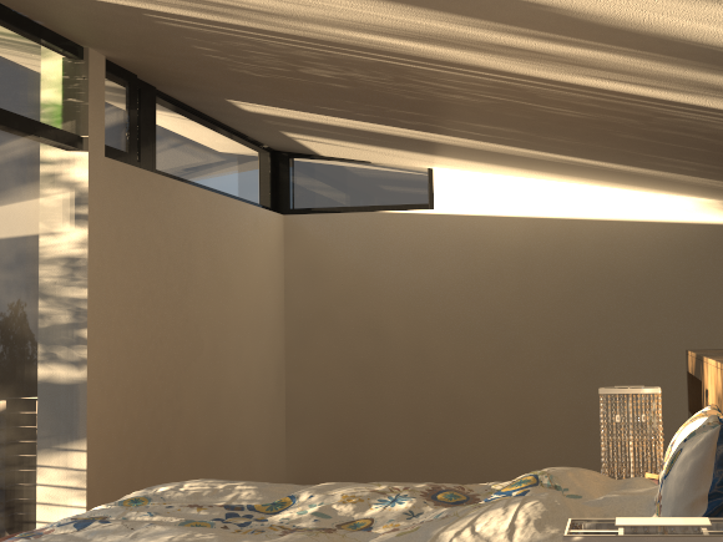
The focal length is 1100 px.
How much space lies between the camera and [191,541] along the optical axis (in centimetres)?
273

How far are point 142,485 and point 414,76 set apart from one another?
2546mm

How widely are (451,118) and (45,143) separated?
2.03 meters

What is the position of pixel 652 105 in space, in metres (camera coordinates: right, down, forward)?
(1.26, -0.72, 4.67)

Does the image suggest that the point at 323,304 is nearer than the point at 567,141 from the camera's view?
No

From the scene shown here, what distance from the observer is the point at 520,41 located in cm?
393

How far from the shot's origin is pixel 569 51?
3962mm

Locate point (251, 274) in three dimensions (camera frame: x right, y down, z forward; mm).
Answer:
(-728, 23, 7473)

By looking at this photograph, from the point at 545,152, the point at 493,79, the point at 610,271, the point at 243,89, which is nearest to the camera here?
the point at 493,79

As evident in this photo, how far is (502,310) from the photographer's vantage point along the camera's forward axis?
7774 millimetres

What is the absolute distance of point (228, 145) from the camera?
7.39 meters

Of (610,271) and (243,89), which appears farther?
(610,271)

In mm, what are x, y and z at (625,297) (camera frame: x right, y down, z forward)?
(1842, 185, 7578)

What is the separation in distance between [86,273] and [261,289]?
246 cm

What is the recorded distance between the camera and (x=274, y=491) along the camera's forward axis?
369cm

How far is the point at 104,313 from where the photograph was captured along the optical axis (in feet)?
17.8

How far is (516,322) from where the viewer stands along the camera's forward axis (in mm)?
7750

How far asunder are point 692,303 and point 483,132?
235 cm

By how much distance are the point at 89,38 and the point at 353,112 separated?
1.53 metres

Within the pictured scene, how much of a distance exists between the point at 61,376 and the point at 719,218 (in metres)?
4.55

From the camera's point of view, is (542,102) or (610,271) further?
(610,271)

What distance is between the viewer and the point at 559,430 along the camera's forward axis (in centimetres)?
764

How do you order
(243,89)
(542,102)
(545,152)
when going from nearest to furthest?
(542,102), (243,89), (545,152)
